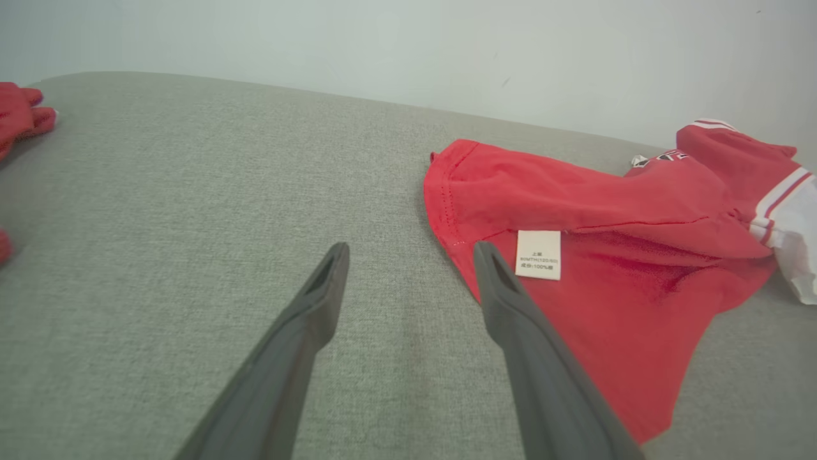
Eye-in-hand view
Would the white care label near (537, 243) go between two walls 0.49 in apart?
A: No
B: Yes
A
